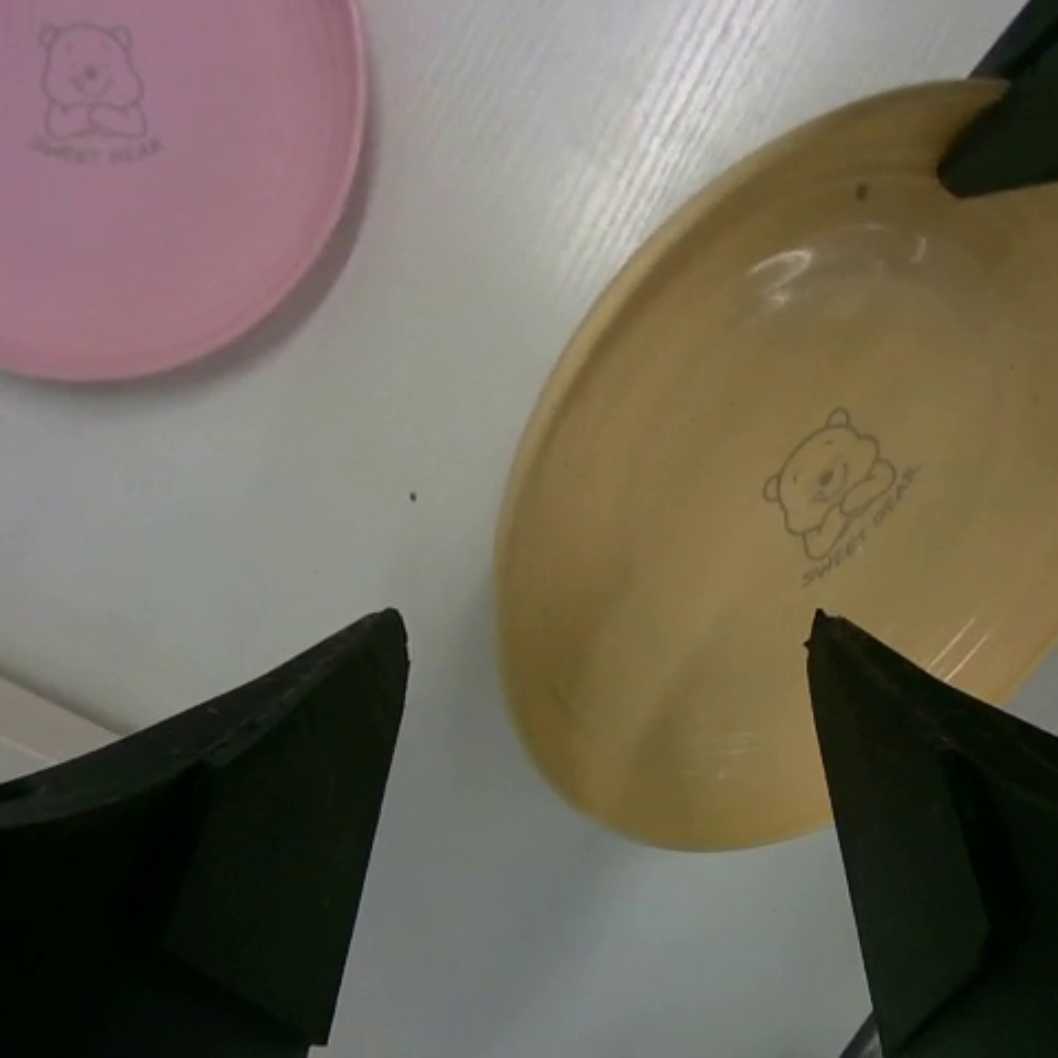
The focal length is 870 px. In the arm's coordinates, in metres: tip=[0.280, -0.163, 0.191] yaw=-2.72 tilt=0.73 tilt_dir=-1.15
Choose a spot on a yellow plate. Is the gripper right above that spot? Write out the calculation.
Yellow plate: pixel (862, 395)
Where the gripper would land: (613, 579)
Error right in the image ≈ 0.062 m
Error up in the image ≈ 0.042 m
Image right, in the arm's axes = (cos(yaw), sin(yaw)) = (cos(-2.72), sin(-2.72)) = (-0.912, -0.409)
Image up, in the arm's axes = (-sin(yaw), cos(yaw)) = (0.409, -0.912)
Move = error right · image right + error up · image up = 0.062 · (-0.912, -0.409) + 0.042 · (0.409, -0.912) = (-0.039, -0.064) m
Goal = tip + move = (0.280, -0.163) + (-0.039, -0.064) = (0.241, -0.227) m
Distance to move = √((-0.039)² + (-0.064)²) = 0.075 m
Lined up (within 0.02 m)? 0.075 ≥ 0.02, so no
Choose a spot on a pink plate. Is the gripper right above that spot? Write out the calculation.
Pink plate: pixel (142, 159)
Where the gripper would land: (613, 579)
Error right in the image ≈ -0.166 m
Error up in the image ≈ 0.126 m
Image right, in the arm's axes = (cos(yaw), sin(yaw)) = (cos(-2.72), sin(-2.72)) = (-0.912, -0.409)
Image up, in the arm's axes = (-sin(yaw), cos(yaw)) = (0.409, -0.912)
Move = error right · image right + error up · image up = -0.166 · (-0.912, -0.409) + 0.126 · (0.409, -0.912) = (0.203, -0.047) m
Goal = tip + move = (0.280, -0.163) + (0.203, -0.047) = (0.483, -0.210) m
Distance to move = √(0.203² + (-0.047)²) = 0.208 m
Lined up (within 0.02 m)? 0.208 ≥ 0.02, so no
